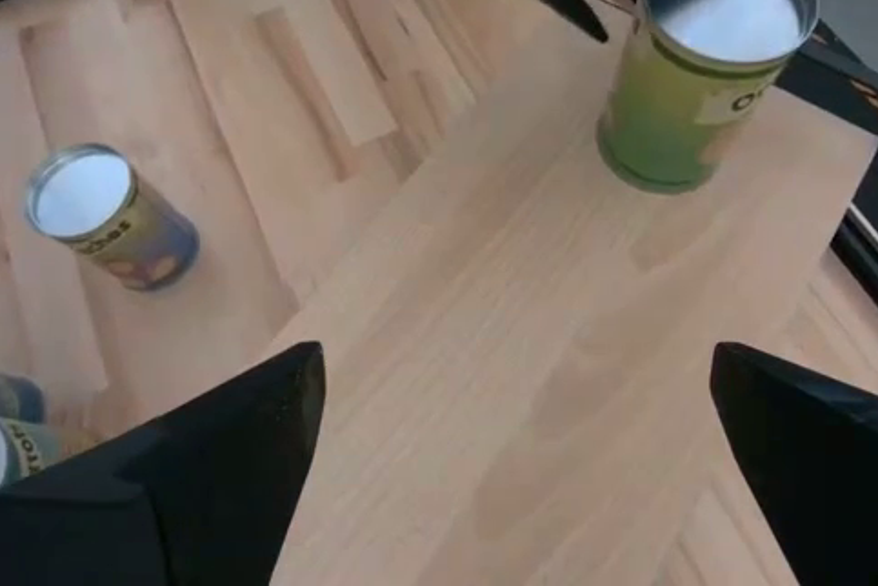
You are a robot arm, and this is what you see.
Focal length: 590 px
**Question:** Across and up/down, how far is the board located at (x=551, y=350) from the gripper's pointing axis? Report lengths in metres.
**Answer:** It's 0.027m right and 0.080m down in the gripper's frame.

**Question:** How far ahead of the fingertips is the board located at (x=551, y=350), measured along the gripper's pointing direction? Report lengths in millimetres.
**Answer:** Estimated 149mm.

